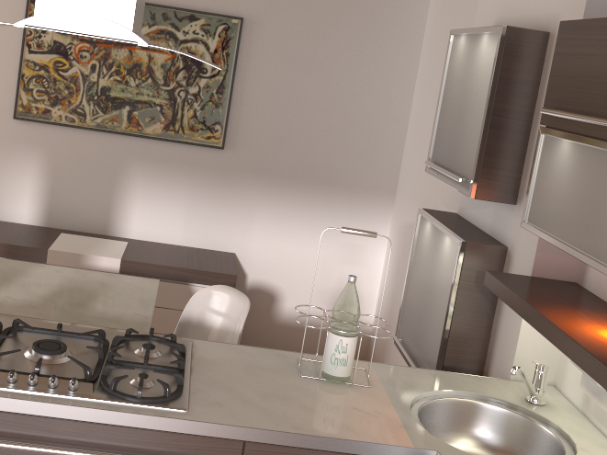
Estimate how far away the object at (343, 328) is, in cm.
242.0
